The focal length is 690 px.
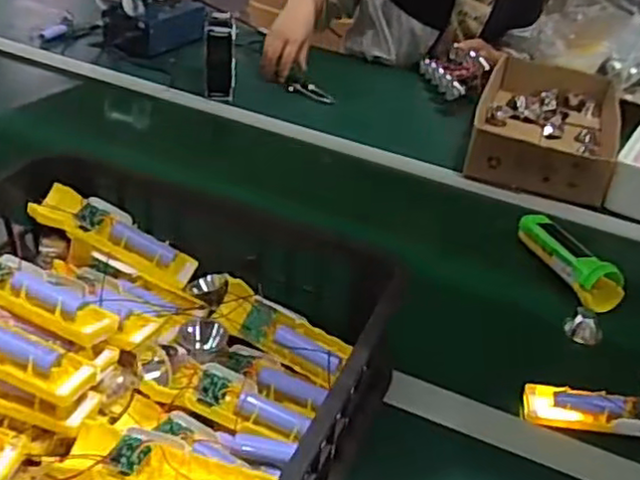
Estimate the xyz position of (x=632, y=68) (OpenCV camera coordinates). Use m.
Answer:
(0.637, -0.351, 1.367)

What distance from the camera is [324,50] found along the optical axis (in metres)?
1.531

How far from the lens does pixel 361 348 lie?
0.520 meters

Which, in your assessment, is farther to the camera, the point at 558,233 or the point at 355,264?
the point at 558,233

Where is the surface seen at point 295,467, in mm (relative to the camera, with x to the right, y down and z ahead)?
(-15, 141, 430)

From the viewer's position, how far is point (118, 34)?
132.4 cm

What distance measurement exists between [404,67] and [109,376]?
1.061 meters

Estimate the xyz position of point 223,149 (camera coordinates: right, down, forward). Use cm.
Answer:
(-19.2, -18.0, 137.9)

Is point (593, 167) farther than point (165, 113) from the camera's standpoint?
No

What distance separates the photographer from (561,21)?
135.4 centimetres

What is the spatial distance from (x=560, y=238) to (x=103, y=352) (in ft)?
1.888

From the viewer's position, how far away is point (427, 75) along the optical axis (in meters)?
1.364

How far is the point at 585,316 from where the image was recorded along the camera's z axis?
2.501 feet

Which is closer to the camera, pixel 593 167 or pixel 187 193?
pixel 187 193

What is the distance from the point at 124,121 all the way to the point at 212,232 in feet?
2.586

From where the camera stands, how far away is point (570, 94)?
4.280ft

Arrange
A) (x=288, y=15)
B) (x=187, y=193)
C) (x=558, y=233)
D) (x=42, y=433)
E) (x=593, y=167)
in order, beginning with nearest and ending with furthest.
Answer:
(x=42, y=433) < (x=187, y=193) < (x=558, y=233) < (x=593, y=167) < (x=288, y=15)

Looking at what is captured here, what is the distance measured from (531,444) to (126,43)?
3.394 feet

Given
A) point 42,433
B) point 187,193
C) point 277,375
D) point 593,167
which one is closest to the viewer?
point 42,433

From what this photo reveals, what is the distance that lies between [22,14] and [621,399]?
1495 mm

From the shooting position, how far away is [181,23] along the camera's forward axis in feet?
4.502

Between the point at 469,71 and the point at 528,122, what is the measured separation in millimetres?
157

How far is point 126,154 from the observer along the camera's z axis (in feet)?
4.730
